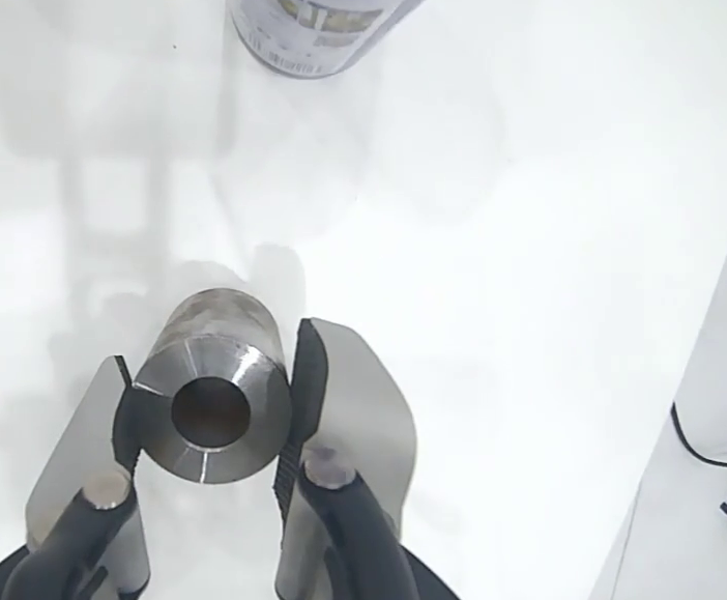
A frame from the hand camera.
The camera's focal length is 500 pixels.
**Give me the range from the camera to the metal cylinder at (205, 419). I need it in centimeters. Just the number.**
10.2

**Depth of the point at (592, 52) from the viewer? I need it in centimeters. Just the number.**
15.6

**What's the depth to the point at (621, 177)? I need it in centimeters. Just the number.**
16.8

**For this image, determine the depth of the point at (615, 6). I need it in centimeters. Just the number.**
15.4

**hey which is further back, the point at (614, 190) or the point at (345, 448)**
point at (614, 190)

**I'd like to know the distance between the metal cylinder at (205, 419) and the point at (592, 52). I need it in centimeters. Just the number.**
14.5

